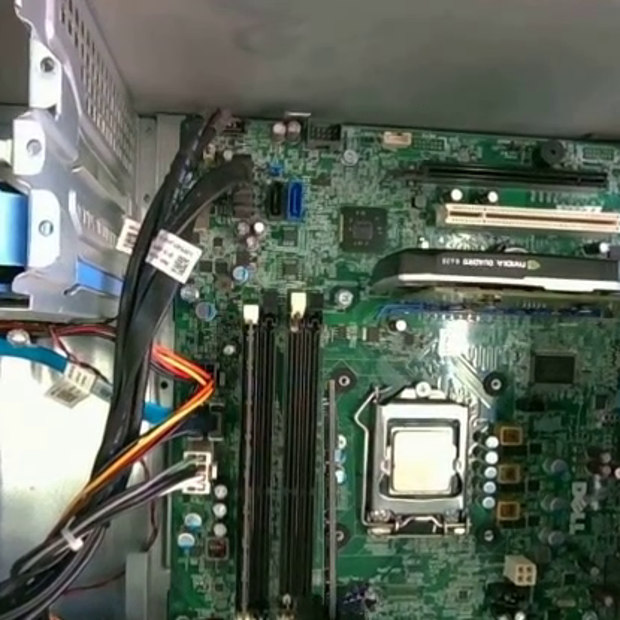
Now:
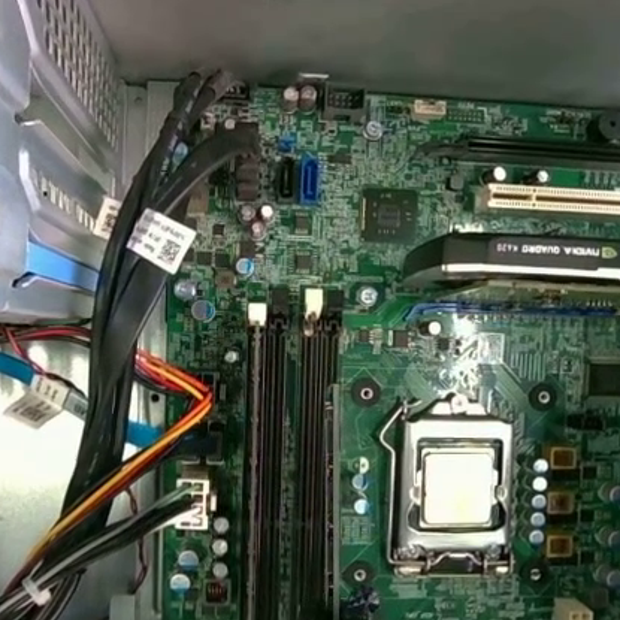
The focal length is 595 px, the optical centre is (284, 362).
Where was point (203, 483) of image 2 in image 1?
[206, 455]
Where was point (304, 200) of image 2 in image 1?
[290, 217]
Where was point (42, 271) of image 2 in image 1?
[85, 282]
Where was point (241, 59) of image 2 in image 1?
[236, 98]
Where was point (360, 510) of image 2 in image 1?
[339, 479]
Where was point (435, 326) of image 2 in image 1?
[401, 324]
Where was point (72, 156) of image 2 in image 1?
[101, 187]
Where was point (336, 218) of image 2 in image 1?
[318, 232]
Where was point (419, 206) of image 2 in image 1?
[388, 222]
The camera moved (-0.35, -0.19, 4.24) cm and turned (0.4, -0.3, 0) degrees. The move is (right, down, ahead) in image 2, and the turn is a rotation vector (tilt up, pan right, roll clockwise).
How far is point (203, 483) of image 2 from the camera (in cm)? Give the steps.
Same point in image 1: (206, 455)
Lens distortion: small
Corrected for the turn = (206, 455) rotated by (-0.4, 0.3, 0) degrees = (209, 459)
Shift in y = 459 - 483 = -24 px
Pixels from centre = 459 - 362 = 97 px
Depth = (focal length * move down - pixels from centre * move ahead) / shift = (595 * (-0.19) - 97 * 4.24) / (-24) = (-113.05 - 411.28) / (-24) = -524.33 / (-24) = 21.8 cm
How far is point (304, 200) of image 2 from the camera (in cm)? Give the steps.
Same point in image 1: (290, 217)
Lens distortion: small
Corrected for the turn = (290, 217) rotated by (-0.4, 0.3, 0) degrees = (293, 221)
Shift in y = 221 - 200 = 21 px
Pixels from centre = 221 - 362 = -141 px
Depth = (focal length * move down - pixels from centre * move ahead) / shift = (595 * (-0.19) - (-141) * 4.24) / 21 = (-113.05 - (-597.84)) / 21 = 484.79 / 21 = 23.1 cm
